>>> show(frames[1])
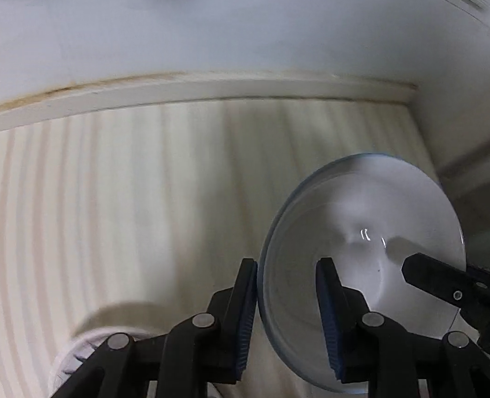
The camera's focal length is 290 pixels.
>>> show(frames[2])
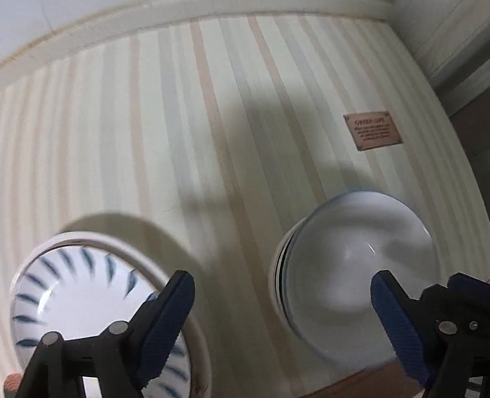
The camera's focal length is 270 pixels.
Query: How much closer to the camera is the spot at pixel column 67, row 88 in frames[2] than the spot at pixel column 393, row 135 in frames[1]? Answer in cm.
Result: 16.1
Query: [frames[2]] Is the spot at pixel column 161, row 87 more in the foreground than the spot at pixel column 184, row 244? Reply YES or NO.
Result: NO
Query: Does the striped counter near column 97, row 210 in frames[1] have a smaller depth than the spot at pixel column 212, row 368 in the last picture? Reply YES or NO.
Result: NO
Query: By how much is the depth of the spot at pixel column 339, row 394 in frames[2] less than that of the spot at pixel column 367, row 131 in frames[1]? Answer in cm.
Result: 20.7
